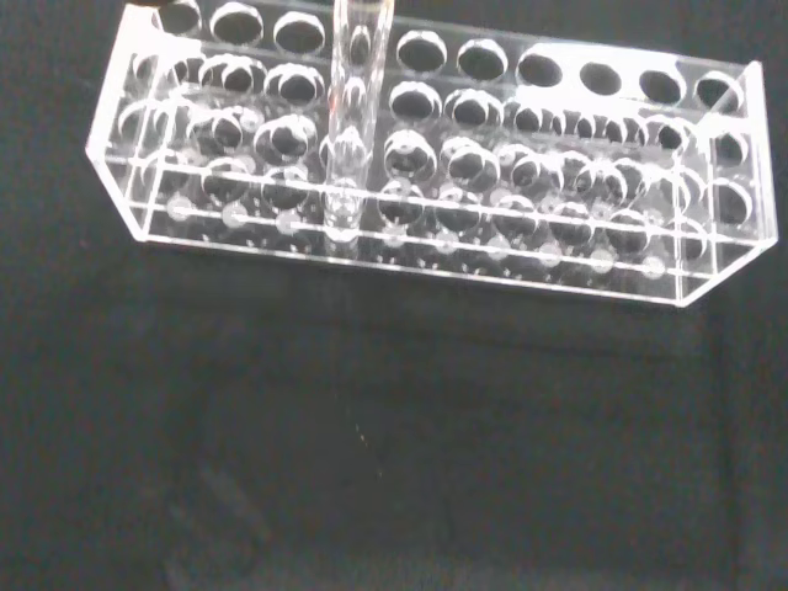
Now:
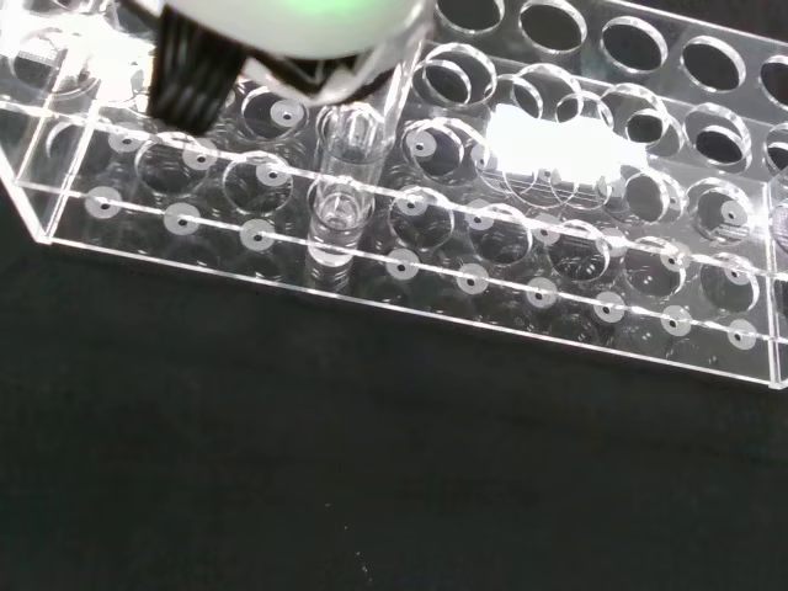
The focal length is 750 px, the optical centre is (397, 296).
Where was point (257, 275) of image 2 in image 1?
[292, 249]
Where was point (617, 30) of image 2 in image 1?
[530, 59]
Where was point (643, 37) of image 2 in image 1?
[549, 63]
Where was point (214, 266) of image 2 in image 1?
[260, 246]
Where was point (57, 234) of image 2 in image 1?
[150, 233]
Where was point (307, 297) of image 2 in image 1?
[326, 265]
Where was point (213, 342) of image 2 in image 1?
[264, 302]
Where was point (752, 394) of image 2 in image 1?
[664, 312]
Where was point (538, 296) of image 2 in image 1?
[495, 252]
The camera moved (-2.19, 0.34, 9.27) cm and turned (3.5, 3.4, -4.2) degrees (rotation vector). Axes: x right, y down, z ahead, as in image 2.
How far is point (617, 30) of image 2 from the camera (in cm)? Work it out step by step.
Same point in image 1: (530, 59)
Lens distortion: small
With the camera's turn undone = (530, 59) rotated by (-3.5, -3.4, 4.2) degrees = (498, 119)
Disparity in x = 498 - 617 = -119 px
Pixels from centre = 498 - 397 = 101 px
Depth = (focal length · move right - pixels from centre · move ahead) / disparity = (750 · (-2.19) - 101 · 9.27) / (-119) = (-1642.5 - 936.27) / (-119) = -2578.77 / (-119) = 21.7 cm
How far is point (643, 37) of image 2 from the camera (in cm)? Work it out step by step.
Same point in image 1: (549, 63)
Lens distortion: small
With the camera's turn undone = (549, 63) rotated by (-3.5, -3.4, 4.2) degrees = (516, 124)
Disparity in x = 516 - 643 = -127 px
Pixels from centre = 516 - 397 = 119 px
Depth = (focal length · move right - pixels from centre · move ahead) / disparity = (750 · (-2.19) - 119 · 9.27) / (-127) = (-1642.5 - 1103.13) / (-127) = -2745.63 / (-127) = 21.6 cm
